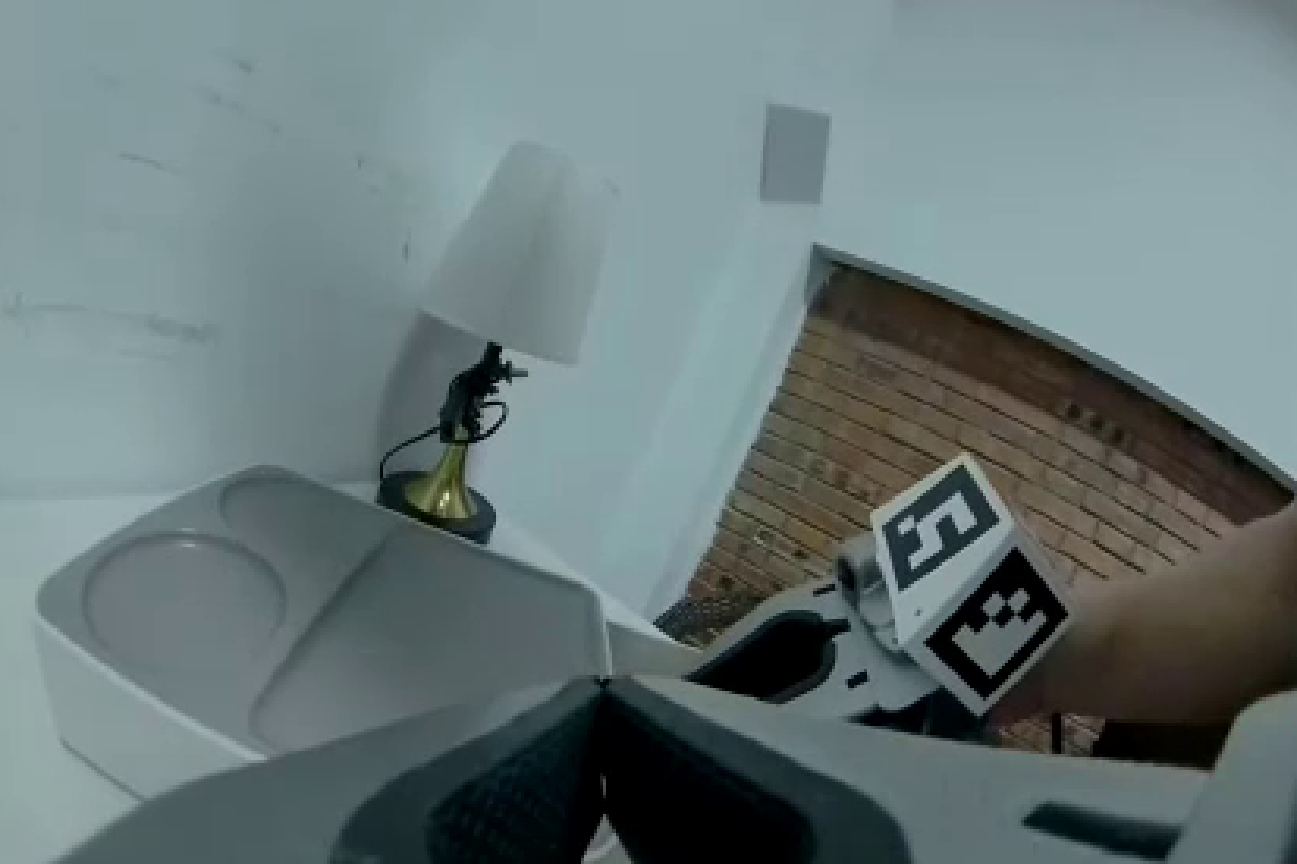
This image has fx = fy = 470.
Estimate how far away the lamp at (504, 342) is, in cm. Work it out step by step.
True size ≈ 12.1 cm
Edges: (429, 313), (558, 363)
Apparent size = √((558 − 429)² + (363 − 313)²) = 138 px
Distance = focal length × true size ÷ apparent size = 470 × 12.1 ÷ 138 = 41.2 cm
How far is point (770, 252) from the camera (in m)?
1.051
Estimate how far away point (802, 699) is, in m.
0.201
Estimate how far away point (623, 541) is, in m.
1.223
